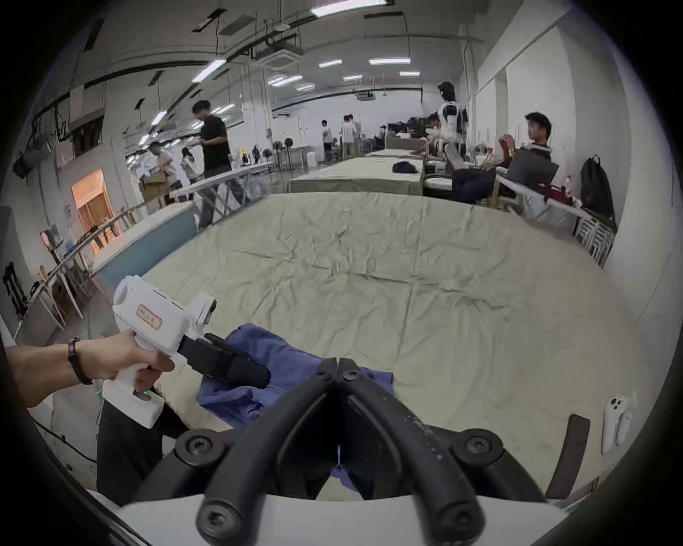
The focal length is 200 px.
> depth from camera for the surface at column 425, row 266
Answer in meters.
0.499
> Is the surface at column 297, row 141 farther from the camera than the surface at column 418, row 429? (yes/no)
Yes.
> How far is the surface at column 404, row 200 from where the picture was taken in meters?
0.921
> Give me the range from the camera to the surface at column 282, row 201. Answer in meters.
1.070
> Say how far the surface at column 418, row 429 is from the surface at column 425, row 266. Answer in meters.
0.493
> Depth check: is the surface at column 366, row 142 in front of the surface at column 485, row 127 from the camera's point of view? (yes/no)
No.
